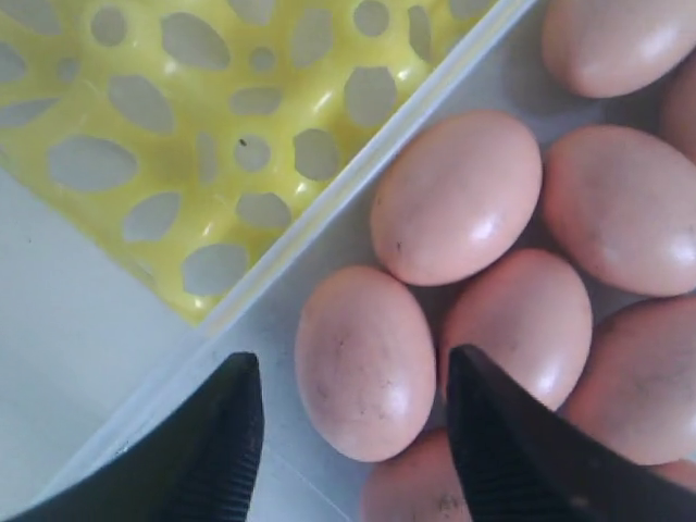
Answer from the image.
Q: With x counting up from the image's left edge, would assigning the brown egg at (525, 312)'s x to the smooth orange-brown egg at (632, 401) by mistake give an x that is too small or too large?
A: too small
Q: Which half of a mirrored copy of this photo contains the smooth orange-brown egg at (632, 401), right or left?
A: left
Q: Would swinging the camera right bring the brown egg at (525, 312) closer to the middle of the image?
A: yes
